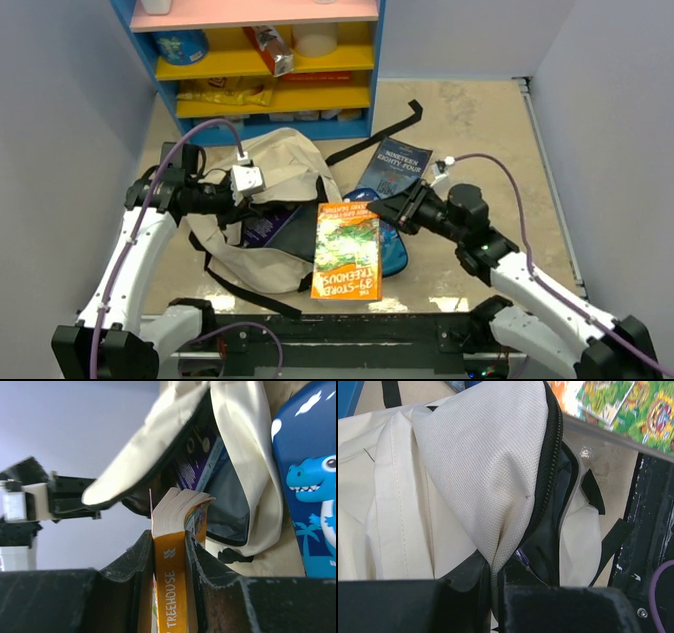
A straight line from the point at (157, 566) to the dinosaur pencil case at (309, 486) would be one hundred seventy millimetres long.
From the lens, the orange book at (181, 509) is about one hundred forty-three millimetres away.
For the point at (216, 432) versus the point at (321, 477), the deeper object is the point at (216, 432).
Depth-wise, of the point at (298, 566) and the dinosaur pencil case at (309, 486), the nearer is the dinosaur pencil case at (309, 486).
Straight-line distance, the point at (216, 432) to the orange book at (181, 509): two hundred four millimetres.
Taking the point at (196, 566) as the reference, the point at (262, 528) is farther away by one hundred eighty-four millimetres.
